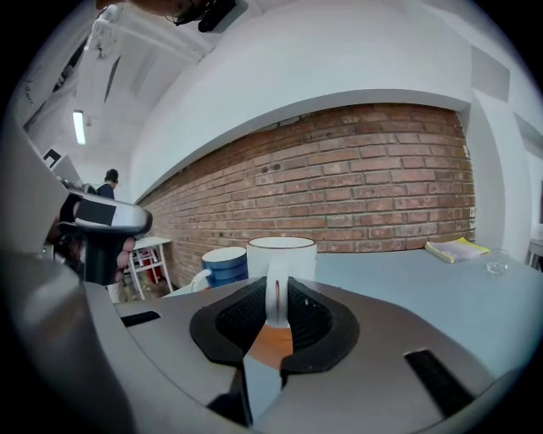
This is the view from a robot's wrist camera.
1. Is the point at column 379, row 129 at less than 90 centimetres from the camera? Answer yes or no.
yes
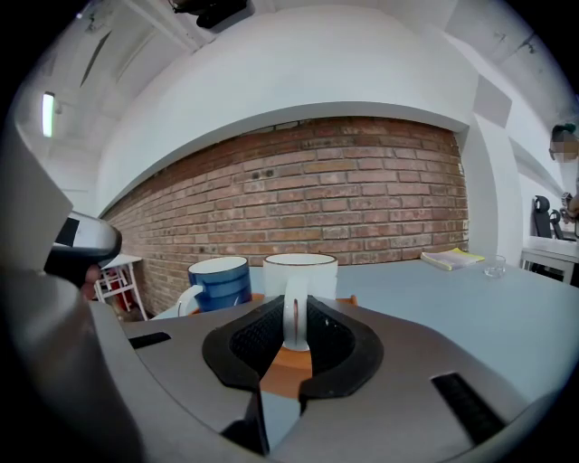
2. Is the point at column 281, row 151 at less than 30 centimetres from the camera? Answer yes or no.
no
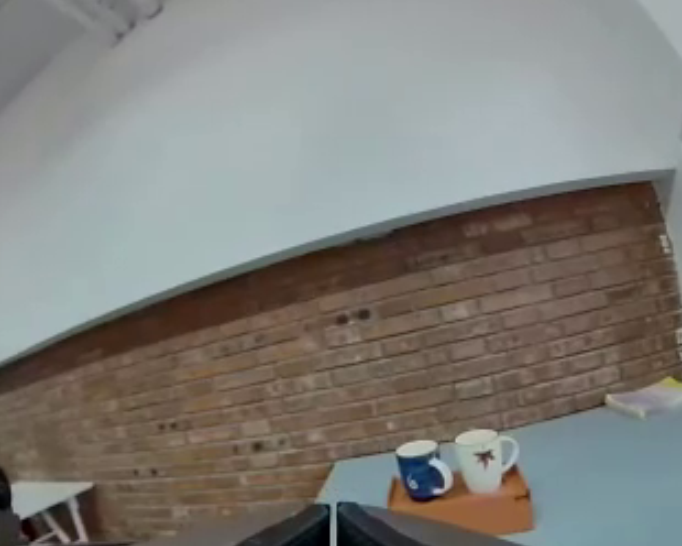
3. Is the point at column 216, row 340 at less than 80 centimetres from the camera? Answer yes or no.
no
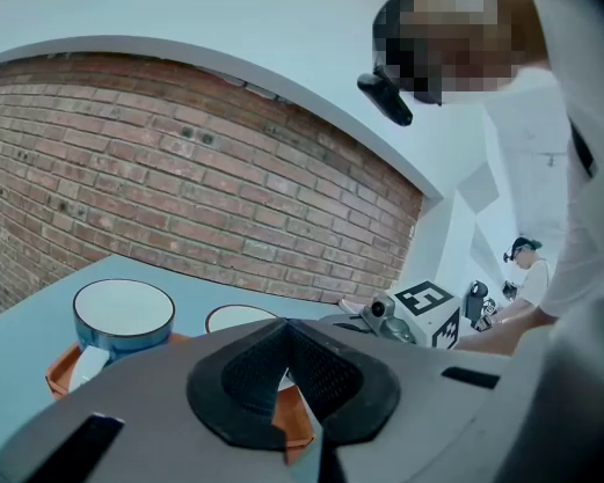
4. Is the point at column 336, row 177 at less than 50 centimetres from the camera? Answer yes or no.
no
